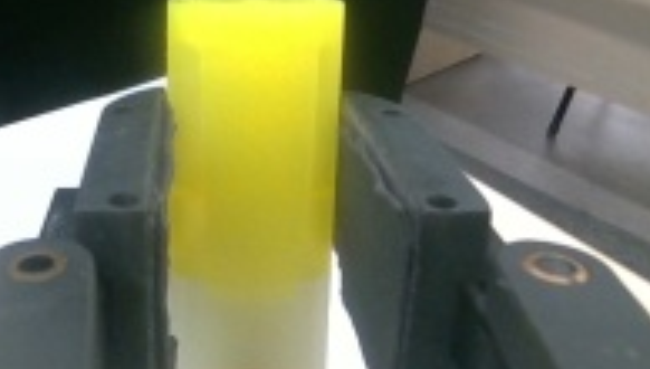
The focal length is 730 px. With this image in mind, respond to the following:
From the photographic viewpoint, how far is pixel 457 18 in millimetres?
1710

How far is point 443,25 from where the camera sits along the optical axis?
1740 millimetres

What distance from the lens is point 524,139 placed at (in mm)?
1857

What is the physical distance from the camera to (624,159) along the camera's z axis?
1811mm

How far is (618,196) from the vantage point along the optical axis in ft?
5.52

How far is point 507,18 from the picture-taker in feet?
5.31

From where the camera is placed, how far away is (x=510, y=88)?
206.7 centimetres

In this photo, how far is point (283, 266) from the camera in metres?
0.09

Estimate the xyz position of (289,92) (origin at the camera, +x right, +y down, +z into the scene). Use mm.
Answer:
(-4, -11, 84)

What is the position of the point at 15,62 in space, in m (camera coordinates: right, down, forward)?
(-0.418, -0.164, 0.923)

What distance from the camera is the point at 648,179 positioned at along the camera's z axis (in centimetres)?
174.6

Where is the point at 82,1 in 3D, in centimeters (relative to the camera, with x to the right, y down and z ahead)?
(-33.6, -25.3, 95.7)
